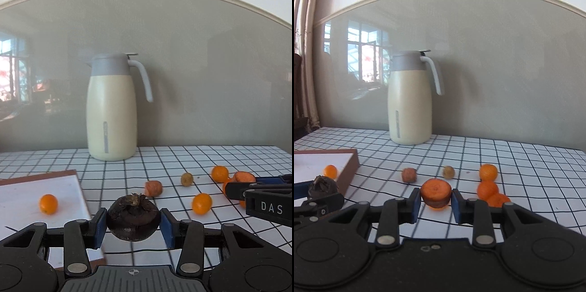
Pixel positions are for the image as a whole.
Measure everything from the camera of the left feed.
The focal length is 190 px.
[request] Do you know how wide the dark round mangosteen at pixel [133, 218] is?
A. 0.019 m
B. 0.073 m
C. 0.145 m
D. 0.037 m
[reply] D
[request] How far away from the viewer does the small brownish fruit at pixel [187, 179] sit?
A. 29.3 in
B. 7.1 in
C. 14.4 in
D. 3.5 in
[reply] C
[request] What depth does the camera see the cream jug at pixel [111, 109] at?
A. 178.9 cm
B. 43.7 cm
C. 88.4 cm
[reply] B
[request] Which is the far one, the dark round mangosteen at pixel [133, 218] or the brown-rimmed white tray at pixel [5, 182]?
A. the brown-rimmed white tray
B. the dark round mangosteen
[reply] A
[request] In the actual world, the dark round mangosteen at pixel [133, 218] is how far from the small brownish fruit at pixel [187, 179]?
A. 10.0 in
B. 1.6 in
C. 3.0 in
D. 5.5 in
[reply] A
